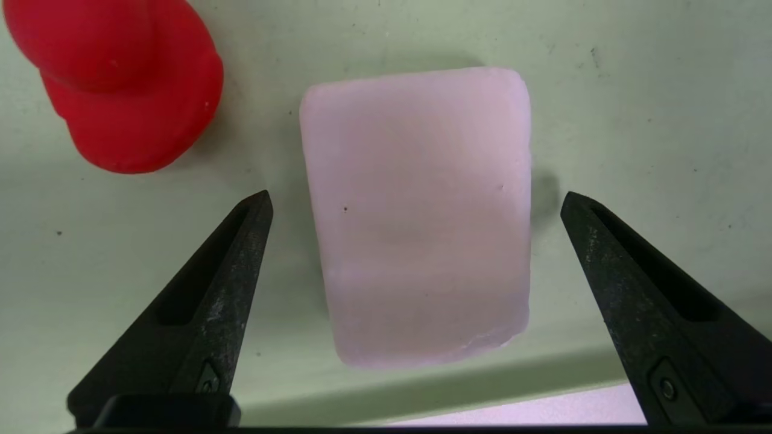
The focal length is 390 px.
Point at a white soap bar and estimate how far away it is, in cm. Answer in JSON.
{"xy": [417, 152], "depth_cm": 9.8}
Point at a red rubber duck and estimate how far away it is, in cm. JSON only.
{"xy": [124, 56], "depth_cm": 8.4}
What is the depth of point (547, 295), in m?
0.143
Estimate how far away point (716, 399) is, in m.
0.064
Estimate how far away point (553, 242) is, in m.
0.137
